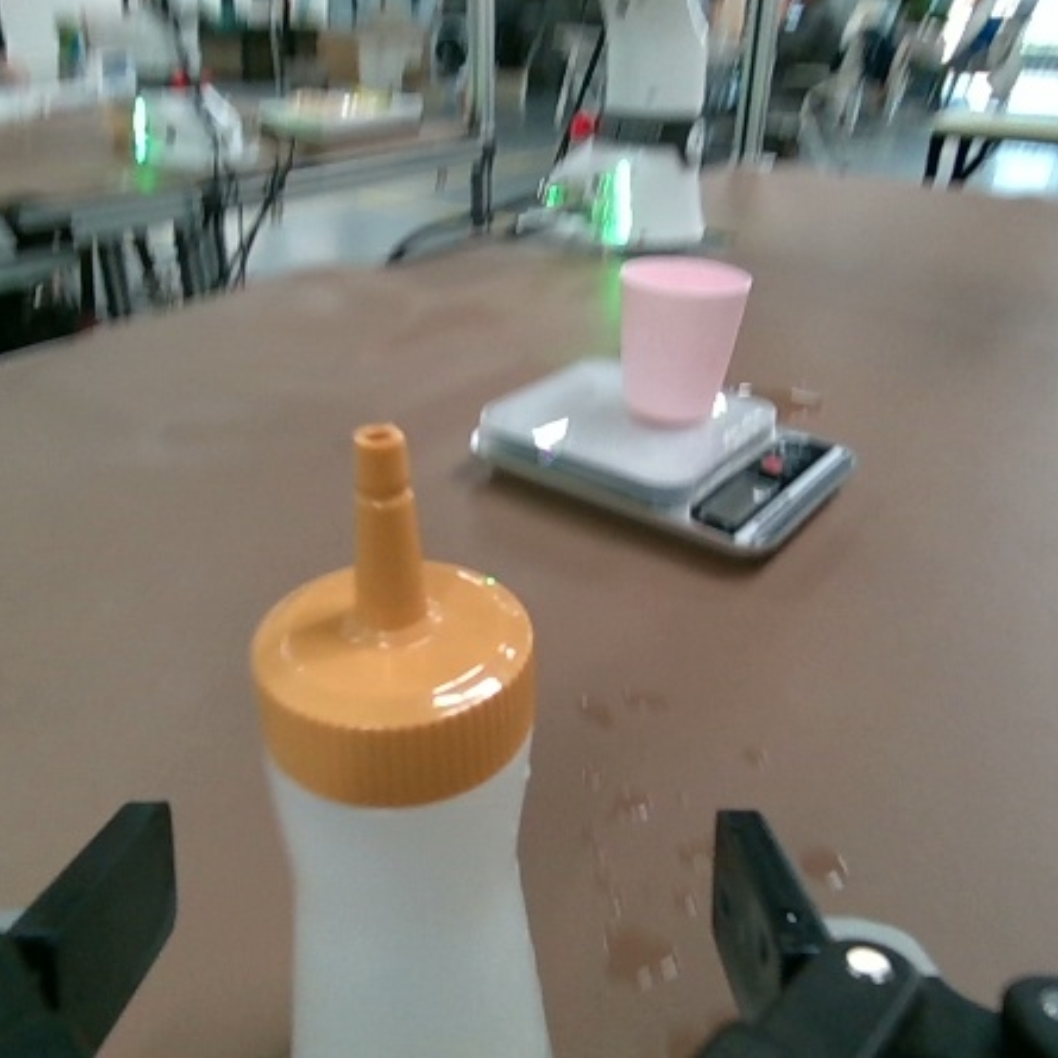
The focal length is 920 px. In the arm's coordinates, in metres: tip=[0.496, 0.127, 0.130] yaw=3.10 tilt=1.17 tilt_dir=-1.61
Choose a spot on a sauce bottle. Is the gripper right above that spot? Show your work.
Sauce bottle: pixel (393, 704)
Where the gripper would land: (452, 826)
Gap right in the picture ≈ -0.008 m
Gap up in the picture ≈ 0.004 m
Picture right, in the arm's axes = (cos(yaw), sin(yaw)) = (cos(3.10), sin(3.10)) = (-0.999, 0.042)
Picture up, in the arm's axes = (-sin(yaw), cos(yaw)) = (-0.042, -0.999)
Move = gap right · picture right + gap up · picture up = -0.008 · (-0.999, 0.042) + 0.004 · (-0.042, -0.999) = (0.008, -0.004) m
Target = tip + move = (0.496, 0.127) + (0.008, -0.004) = (0.504, 0.123) m
Length of the move = √(0.008² + (-0.004)²) = 0.009 m
Lined up (within 0.02 m)? 0.009 < 0.02, so yes
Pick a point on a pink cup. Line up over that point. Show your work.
Pink cup: pixel (685, 338)
Where the gripper would land: (452, 826)
Gap right in the picture ≈ 0.114 m
Gap up in the picture ≈ 0.380 m
Picture right, in the arm's axes = (cos(yaw), sin(yaw)) = (cos(3.10), sin(3.10)) = (-0.999, 0.042)
Picture up, in the arm's axes = (-sin(yaw), cos(yaw)) = (-0.042, -0.999)
Move = gap right · picture right + gap up · picture up = 0.114 · (-0.999, 0.042) + 0.380 · (-0.042, -0.999) = (-0.130, -0.375) m
Target = tip + move = (0.496, 0.127) + (-0.130, -0.375) = (0.366, -0.248) m
Length of the move = √((-0.130)² + (-0.375)²) = 0.397 m
Lined up already (within 0.02 m)? 0.397 ≥ 0.02, so no
